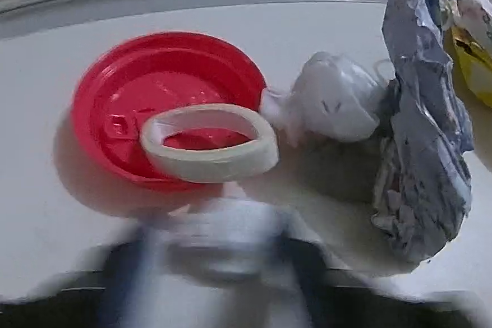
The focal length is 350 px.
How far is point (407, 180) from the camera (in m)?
0.104
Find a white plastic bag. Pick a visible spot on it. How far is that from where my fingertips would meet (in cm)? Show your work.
Where the fingertips would meet: pixel (207, 221), depth ≈ 13.1 cm
White plastic bag: pixel (335, 99), depth ≈ 11.8 cm
Ahead = object depth − fingertip depth = 11.8 − 13.1 = -1.3 cm
Right of the fingertips ≈ 4.6 cm
Down from the fingertips ≈ -4.6 cm
Distance = √(ahead² + right² + down²) = √((-1.3)² + 4.6² + (-4.6)²) = 6.6 cm
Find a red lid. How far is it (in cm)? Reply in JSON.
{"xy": [154, 74], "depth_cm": 16.3}
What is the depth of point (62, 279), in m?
0.109
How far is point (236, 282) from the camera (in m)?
0.113
